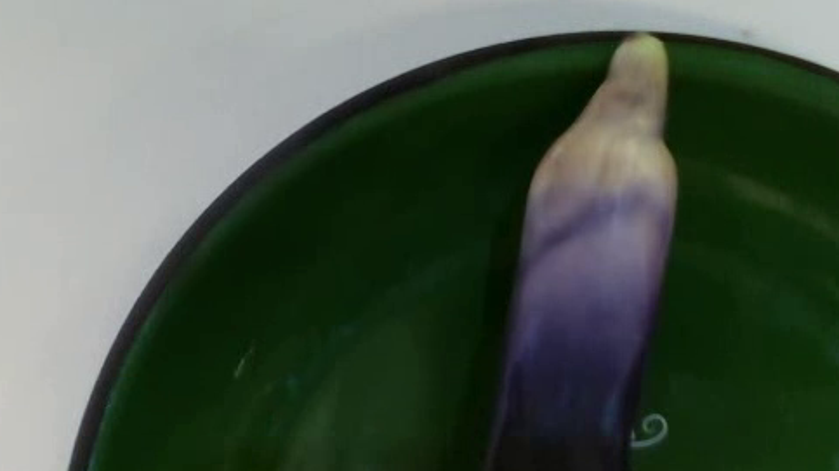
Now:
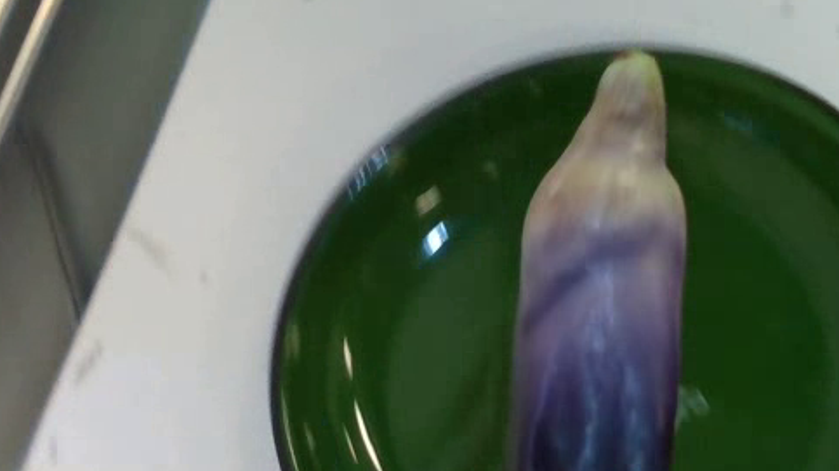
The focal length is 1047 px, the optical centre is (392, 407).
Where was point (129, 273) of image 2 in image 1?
out of view
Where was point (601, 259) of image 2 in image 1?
moved
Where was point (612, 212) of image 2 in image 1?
moved
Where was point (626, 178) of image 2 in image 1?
moved
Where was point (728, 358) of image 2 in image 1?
out of view
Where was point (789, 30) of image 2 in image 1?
out of view
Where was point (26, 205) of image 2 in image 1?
out of view
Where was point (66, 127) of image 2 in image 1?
out of view
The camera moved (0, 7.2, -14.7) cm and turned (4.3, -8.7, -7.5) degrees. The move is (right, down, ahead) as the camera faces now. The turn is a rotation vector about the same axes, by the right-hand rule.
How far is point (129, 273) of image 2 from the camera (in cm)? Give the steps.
Match in image 1: out of view, so can't triangulate
Depth by eye ≈ 43.9 cm
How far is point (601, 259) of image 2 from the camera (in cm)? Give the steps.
Match in image 1: it moved, so can't triangulate
Depth by eye ≈ 15.3 cm
